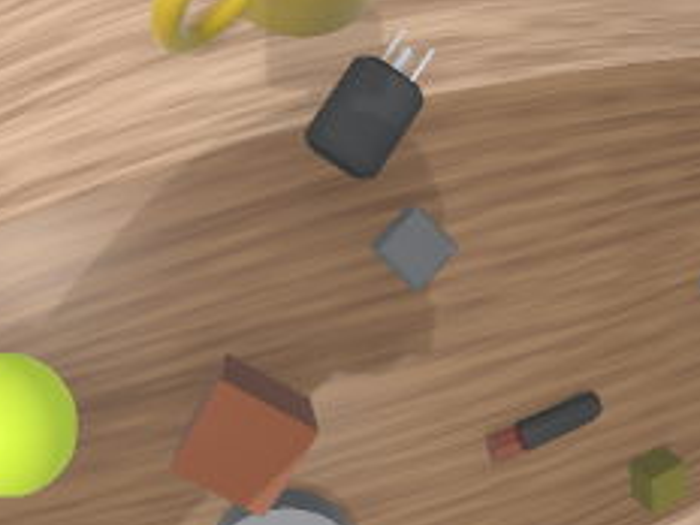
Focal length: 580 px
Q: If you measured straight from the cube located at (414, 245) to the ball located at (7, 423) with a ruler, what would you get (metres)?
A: 0.157 metres.
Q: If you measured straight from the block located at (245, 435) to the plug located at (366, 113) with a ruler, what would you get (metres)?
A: 0.119 metres.
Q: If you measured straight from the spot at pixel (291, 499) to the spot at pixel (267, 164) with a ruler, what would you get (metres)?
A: 0.136 metres.
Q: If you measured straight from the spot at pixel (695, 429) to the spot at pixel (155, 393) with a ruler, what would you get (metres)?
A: 0.272 metres.
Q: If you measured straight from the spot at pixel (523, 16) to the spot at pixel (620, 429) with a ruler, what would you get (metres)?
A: 0.194 metres.
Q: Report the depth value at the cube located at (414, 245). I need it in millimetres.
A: 213 millimetres.
